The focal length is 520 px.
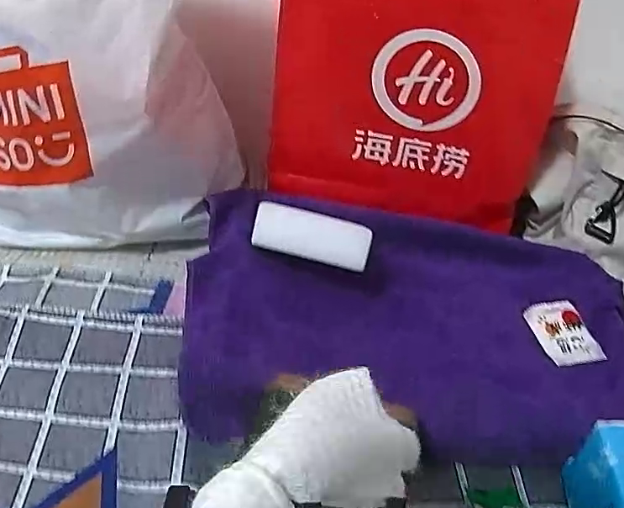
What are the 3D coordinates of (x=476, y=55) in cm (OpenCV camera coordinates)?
(12.9, -15.7, 36.7)

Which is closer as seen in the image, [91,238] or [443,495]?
[443,495]

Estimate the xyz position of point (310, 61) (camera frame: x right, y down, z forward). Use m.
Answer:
(0.002, -0.148, 0.377)

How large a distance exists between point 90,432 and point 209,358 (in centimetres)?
8.5

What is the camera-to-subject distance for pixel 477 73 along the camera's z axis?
376 millimetres

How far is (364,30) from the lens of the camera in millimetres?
360

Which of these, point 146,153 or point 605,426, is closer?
point 605,426

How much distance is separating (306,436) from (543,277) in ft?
1.29

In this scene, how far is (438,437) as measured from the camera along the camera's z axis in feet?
0.91

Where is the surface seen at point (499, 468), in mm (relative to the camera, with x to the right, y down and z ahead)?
(123, 129, 293)

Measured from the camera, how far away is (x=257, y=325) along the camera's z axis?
1.041 feet

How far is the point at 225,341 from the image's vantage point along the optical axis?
11.60 inches

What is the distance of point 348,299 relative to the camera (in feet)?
1.25

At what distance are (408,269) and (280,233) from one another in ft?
0.42

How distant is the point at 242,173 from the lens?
442 millimetres

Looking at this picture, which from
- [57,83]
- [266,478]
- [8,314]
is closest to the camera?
[266,478]

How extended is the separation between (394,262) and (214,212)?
0.15 metres

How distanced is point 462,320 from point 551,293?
0.11 m

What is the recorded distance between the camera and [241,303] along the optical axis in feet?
1.07

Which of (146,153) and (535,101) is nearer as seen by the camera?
(146,153)

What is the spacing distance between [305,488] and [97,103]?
270mm

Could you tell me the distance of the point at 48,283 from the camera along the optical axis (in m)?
0.35

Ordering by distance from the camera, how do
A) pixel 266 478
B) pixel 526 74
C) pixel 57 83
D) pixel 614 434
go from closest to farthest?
pixel 266 478, pixel 614 434, pixel 57 83, pixel 526 74
